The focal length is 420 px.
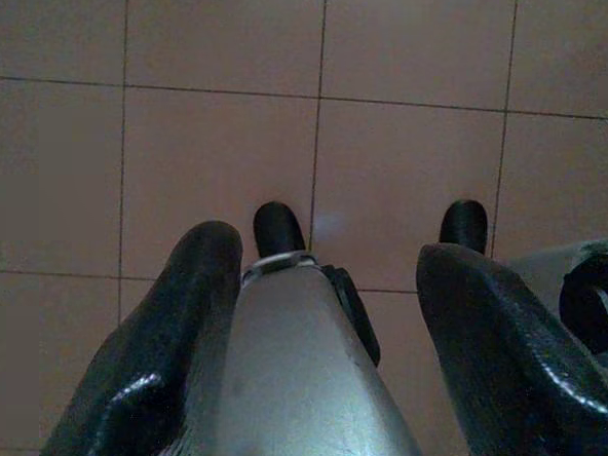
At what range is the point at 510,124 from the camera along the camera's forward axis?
61.9 cm

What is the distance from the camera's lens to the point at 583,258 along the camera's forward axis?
0.305 meters

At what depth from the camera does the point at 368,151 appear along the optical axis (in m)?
0.619

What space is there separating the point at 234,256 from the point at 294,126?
543 millimetres

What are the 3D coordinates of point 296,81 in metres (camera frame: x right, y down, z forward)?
(-0.011, -0.216, 0.610)

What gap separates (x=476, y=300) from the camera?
0.244 ft

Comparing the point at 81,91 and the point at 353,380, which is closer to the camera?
the point at 353,380

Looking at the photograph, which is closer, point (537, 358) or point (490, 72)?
point (537, 358)

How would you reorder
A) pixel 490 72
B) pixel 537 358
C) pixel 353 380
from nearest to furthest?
pixel 537 358
pixel 353 380
pixel 490 72

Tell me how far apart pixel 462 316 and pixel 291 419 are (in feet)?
0.216

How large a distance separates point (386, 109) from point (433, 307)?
0.562 m

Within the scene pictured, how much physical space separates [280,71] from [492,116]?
0.323 m

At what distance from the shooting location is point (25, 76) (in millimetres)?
609

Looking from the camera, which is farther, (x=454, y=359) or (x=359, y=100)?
(x=359, y=100)

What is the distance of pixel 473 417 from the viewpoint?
0.075 m

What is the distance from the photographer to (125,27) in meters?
0.603

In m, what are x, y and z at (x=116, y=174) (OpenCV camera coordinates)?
(-0.282, -0.081, 0.624)

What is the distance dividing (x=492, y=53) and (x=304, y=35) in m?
0.279

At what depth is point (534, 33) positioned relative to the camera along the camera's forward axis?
60.4 cm

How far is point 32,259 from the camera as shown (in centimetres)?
64.3

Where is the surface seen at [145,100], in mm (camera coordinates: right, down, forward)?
(-234, -189, 610)

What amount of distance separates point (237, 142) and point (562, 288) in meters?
0.455

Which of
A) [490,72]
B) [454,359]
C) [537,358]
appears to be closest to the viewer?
[537,358]
